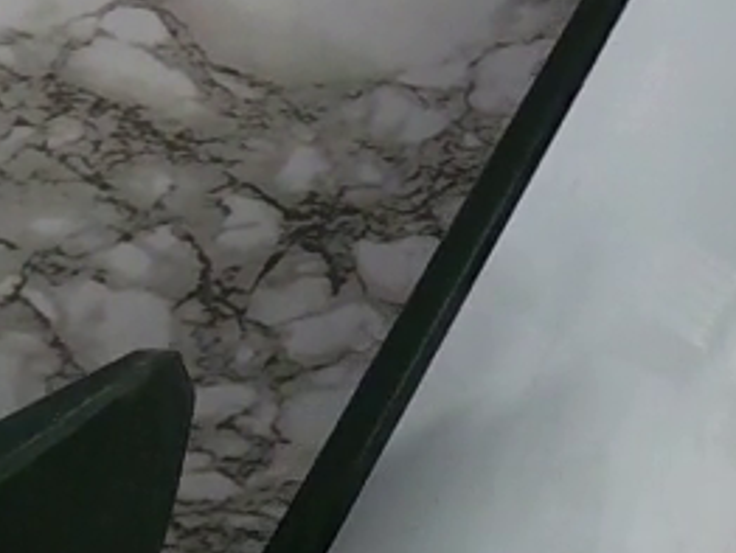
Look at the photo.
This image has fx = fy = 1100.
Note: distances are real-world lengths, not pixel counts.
Please determine how far apart the spot at <102, 192> and the spot at <66, 65> are.
about 3.4 centimeters
Which of the two, the spot at <574, 251> or the spot at <66, 65>, is further from the camera?
the spot at <66, 65>
Which object has the greater depth, the spot at <349, 127> or the spot at <21, 298>?
the spot at <349, 127>
depth of the spot at <102, 192>
about 30.1 centimeters
Give me the depth of the spot at <332, 181>.
about 33.7 centimeters
